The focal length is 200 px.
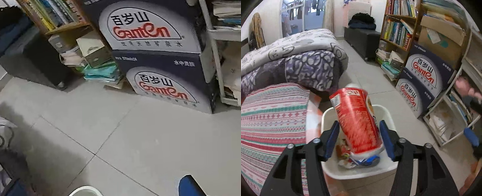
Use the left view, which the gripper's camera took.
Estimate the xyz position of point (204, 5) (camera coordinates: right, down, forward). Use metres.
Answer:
(0.204, -0.227, 0.417)

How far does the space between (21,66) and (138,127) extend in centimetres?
106.4

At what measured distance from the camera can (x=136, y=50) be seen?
674mm

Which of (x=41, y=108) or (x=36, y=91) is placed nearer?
(x=41, y=108)

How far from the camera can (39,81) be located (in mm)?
1475

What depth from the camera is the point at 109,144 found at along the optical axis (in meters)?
0.77

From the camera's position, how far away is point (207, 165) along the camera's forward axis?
0.53m

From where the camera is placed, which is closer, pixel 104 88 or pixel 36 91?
pixel 104 88

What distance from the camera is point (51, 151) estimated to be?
2.978ft

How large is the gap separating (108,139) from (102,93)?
0.32 metres

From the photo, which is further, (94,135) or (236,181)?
(94,135)

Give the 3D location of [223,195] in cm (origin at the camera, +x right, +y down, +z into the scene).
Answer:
(28.9, 25.2, 44.9)

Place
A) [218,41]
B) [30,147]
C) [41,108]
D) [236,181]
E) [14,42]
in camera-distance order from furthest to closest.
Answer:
[14,42], [41,108], [30,147], [218,41], [236,181]

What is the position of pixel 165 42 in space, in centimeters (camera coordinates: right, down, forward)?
(13.2, -16.3, 56.0)

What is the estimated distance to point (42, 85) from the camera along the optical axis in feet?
5.02

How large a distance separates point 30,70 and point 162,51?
990mm

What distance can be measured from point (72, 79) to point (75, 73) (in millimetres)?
58

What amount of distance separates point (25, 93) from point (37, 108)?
424 millimetres

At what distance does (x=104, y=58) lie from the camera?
87.0 centimetres

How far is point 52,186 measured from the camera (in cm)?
74.0

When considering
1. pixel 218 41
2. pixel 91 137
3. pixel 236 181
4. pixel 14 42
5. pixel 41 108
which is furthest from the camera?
pixel 14 42

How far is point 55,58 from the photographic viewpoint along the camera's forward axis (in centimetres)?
115.5

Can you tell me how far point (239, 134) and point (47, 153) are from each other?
33.03 inches
